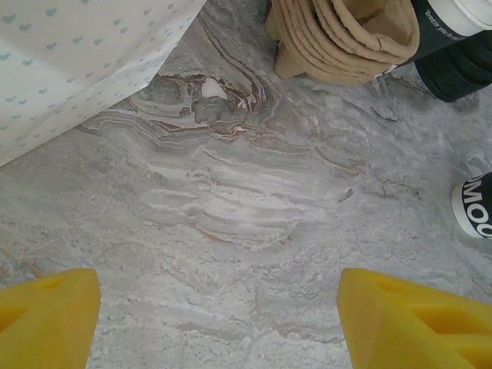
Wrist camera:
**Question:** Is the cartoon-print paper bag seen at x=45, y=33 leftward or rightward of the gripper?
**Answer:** Horizontally, the cartoon-print paper bag seen at x=45, y=33 is offset from the gripper to the left.

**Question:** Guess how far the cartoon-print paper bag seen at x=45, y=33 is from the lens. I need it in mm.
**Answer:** Seen from the camera, the cartoon-print paper bag seen at x=45, y=33 lies at a depth of 104 mm.

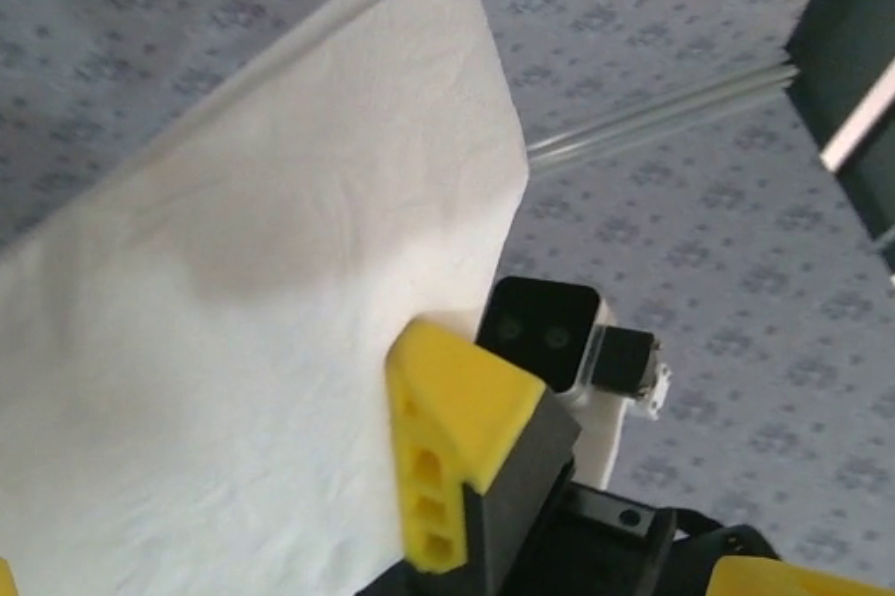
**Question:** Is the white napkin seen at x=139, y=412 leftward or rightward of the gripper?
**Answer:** Horizontally, the white napkin seen at x=139, y=412 is offset from the gripper to the left.

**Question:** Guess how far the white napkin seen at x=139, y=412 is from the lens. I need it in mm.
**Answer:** Seen from the camera, the white napkin seen at x=139, y=412 lies at a depth of 130 mm.

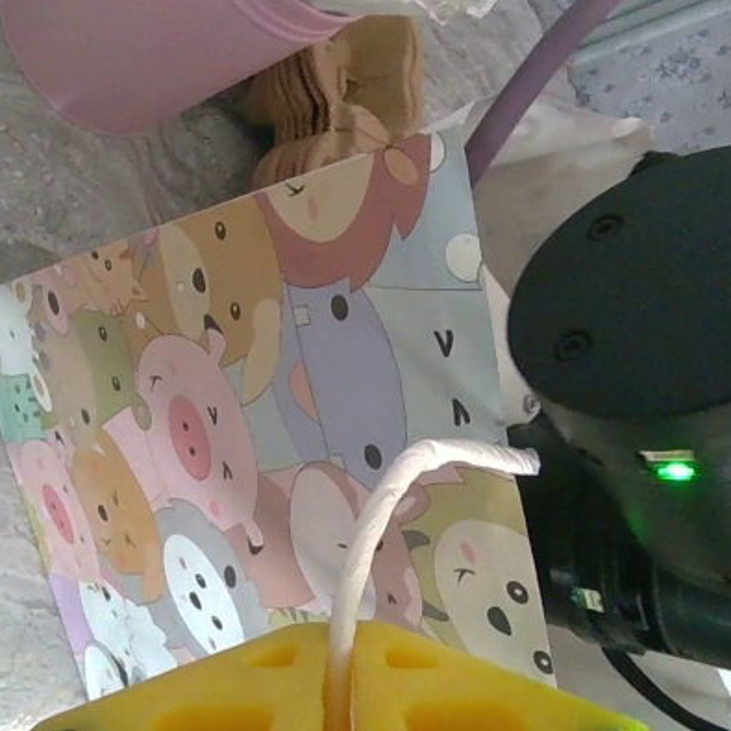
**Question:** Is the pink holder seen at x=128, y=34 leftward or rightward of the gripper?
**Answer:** Horizontally, the pink holder seen at x=128, y=34 is offset from the gripper to the left.

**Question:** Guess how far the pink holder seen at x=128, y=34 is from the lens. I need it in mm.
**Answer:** Seen from the camera, the pink holder seen at x=128, y=34 lies at a depth of 309 mm.

